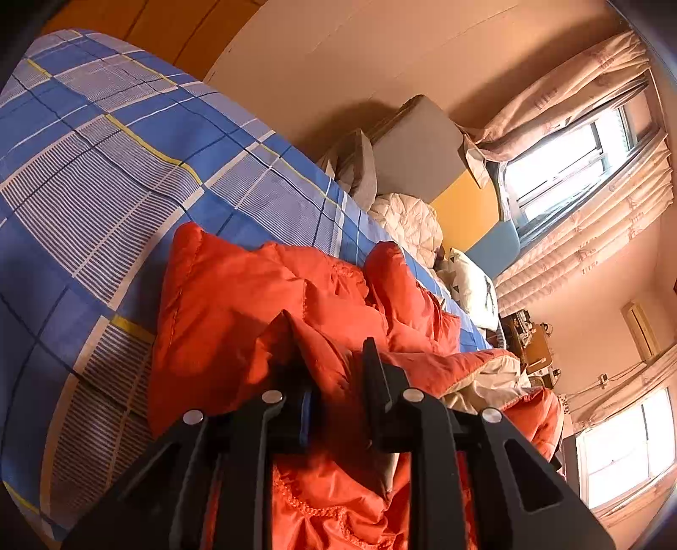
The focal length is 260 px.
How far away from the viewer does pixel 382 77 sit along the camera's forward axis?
3.213 feet

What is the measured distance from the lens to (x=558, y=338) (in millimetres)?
2145

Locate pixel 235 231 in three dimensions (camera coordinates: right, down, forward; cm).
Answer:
(-9.4, -4.6, 22.2)

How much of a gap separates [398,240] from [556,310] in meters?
2.256

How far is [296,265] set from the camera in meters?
0.222

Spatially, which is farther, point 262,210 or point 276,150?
point 276,150

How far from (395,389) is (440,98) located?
4.695 feet

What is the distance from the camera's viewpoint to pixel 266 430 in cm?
6.2

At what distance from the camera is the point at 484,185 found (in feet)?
3.517

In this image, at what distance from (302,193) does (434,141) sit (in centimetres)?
89.4

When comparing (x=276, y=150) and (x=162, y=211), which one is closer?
(x=162, y=211)

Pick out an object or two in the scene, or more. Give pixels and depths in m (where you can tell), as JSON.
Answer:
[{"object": "patterned pillow", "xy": [470, 288], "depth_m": 0.977}, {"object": "curtained window", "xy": [559, 169]}, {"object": "blue plaid bed cover", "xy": [106, 169]}, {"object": "grey headboard cushion", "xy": [419, 148], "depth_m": 0.949}, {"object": "puffy orange jacket", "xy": [237, 305], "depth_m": 0.134}, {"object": "white quilt", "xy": [406, 220], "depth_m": 0.918}]

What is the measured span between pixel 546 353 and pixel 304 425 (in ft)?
8.862

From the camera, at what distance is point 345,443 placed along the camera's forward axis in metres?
0.081

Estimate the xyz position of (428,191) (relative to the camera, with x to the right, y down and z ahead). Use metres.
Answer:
(0.399, -0.405, 1.065)

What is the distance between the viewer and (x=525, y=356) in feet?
5.513

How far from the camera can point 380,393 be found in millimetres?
80

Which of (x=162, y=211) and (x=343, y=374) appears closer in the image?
(x=343, y=374)
